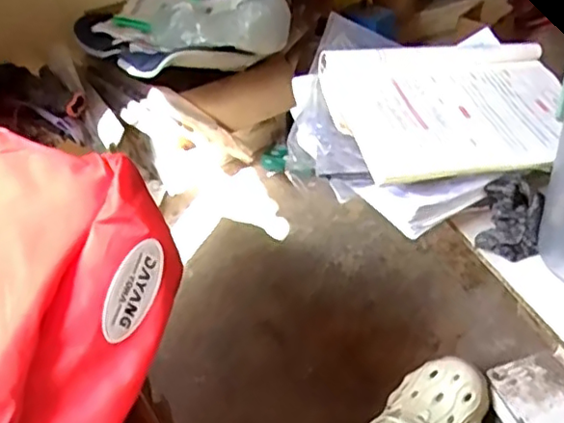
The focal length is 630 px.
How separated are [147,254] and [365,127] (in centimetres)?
27.7

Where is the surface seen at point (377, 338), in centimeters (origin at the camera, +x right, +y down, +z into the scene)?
(16.7, 22.3, 110.9)

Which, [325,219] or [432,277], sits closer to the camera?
[432,277]

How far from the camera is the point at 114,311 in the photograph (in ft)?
1.827

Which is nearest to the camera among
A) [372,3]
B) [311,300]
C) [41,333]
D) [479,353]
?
[41,333]

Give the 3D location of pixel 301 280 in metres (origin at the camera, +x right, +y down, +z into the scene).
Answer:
(0.038, 0.136, 1.238)

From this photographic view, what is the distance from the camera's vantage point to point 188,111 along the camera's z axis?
1352 mm

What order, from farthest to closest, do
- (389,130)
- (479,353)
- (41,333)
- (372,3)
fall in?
(372,3) > (479,353) > (389,130) > (41,333)

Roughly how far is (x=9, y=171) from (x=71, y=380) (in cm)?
19.9

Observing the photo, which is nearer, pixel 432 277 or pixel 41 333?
pixel 41 333

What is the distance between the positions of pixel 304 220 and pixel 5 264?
0.870m

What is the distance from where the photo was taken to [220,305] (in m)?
1.197

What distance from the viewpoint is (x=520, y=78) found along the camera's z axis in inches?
30.21

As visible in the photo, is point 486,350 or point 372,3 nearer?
point 486,350

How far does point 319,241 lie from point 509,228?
67.2 centimetres

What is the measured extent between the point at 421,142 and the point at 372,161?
2.22 inches

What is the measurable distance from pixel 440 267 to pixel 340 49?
0.616 metres

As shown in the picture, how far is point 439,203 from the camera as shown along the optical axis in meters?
0.648

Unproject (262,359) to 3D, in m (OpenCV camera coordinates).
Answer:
(-0.033, 0.254, 1.076)

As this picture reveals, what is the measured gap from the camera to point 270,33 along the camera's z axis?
1.260 m

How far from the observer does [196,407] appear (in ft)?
3.330

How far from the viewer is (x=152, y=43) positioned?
1.240 meters

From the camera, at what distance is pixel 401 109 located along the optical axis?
2.317 ft
